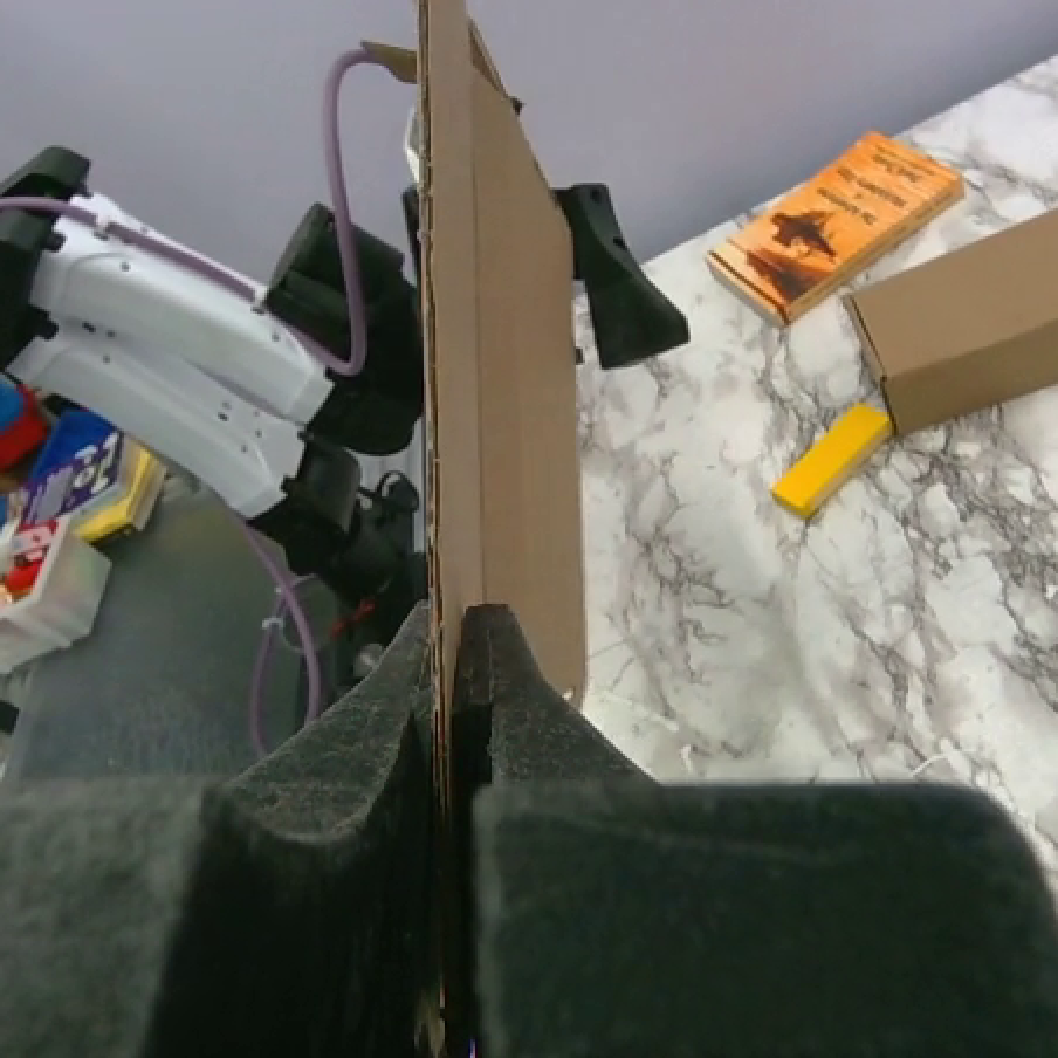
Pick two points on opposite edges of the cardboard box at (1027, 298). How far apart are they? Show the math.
Physical size ≈ 10.5 cm
Edge pixels: (1004, 231), (1056, 382)
Apparent size = √((1056 - 1004)² + (382 - 231)²) = 160 px
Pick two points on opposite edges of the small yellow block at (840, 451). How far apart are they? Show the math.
Physical size ≈ 8.8 cm
Edge pixels: (787, 505), (880, 413)
Apparent size = √((880 - 787)² + (505 - 413)²) = 131 px
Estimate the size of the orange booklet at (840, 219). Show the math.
Physical size ≈ 17.9 cm
Edge pixels: (738, 294), (925, 157)
Apparent size = √((925 - 738)² + (294 - 157)²) = 232 px
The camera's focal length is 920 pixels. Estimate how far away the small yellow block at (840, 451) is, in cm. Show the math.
Distance = focal length × physical size / apparent size = 920 × 8.8 / 131 = 61.8 cm
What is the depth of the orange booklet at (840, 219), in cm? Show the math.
Distance = focal length × physical size / apparent size = 920 × 17.9 / 232 = 71.0 cm
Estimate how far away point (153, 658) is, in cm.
88.5
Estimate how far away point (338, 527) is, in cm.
68.9
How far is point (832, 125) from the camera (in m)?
0.824
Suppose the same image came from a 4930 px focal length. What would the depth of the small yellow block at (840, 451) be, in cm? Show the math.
Distance = focal length × physical size / apparent size = 4930 × 8.8 / 131 = 331.2 cm
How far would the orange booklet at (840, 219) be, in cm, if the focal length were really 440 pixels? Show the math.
Distance = focal length × physical size / apparent size = 440 × 17.9 / 232 = 33.9 cm
